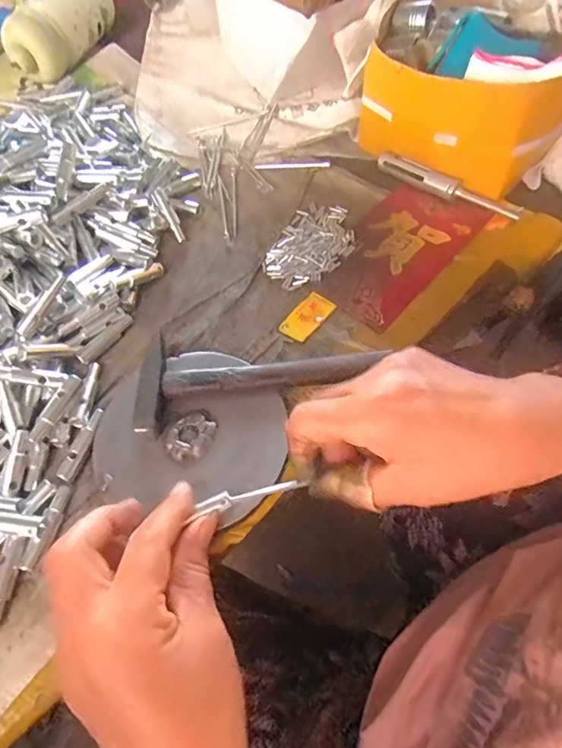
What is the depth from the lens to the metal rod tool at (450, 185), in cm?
40.8
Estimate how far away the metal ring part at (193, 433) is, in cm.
30.1
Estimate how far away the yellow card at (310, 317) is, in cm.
35.6
